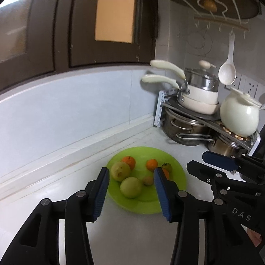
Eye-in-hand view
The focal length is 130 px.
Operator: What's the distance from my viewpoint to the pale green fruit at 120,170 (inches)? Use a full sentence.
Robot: In this image, the depth of the pale green fruit at 120,170 is roughly 11.1 inches.
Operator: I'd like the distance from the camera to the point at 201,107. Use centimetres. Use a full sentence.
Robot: In camera coordinates, the point at 201,107 has a depth of 37.7 centimetres.
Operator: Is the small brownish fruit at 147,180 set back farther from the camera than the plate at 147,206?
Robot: Yes
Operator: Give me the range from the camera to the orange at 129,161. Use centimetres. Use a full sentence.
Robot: The estimated depth of the orange at 129,161 from the camera is 32.6 centimetres.
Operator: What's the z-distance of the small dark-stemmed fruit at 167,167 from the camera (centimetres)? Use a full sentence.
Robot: Looking through the camera, the small dark-stemmed fruit at 167,167 is about 32.3 centimetres away.
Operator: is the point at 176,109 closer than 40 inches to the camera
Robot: Yes
